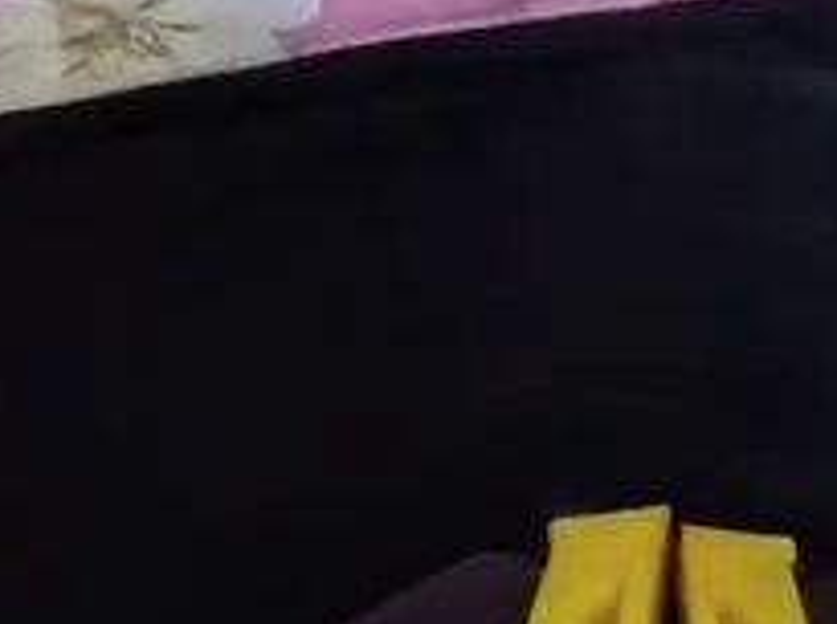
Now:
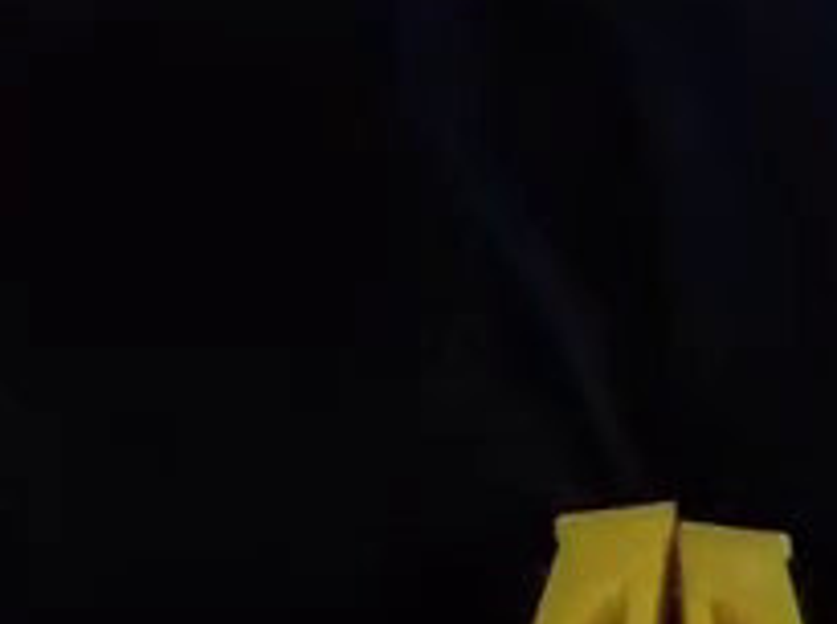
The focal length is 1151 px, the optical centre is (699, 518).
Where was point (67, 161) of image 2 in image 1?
out of view
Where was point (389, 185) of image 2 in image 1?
out of view
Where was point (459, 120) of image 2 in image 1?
[6, 564]
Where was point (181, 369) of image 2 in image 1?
out of view
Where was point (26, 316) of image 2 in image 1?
out of view
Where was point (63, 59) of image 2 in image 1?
out of view
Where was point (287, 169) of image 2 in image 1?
out of view
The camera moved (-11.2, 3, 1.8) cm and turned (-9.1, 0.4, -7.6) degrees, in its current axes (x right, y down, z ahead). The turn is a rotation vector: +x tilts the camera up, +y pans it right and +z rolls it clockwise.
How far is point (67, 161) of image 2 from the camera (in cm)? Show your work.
Match in image 1: out of view, so can't triangulate
Estimated depth ≈ 19.8 cm
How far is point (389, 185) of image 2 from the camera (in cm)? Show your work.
Match in image 1: out of view, so can't triangulate
Estimated depth ≈ 21.1 cm
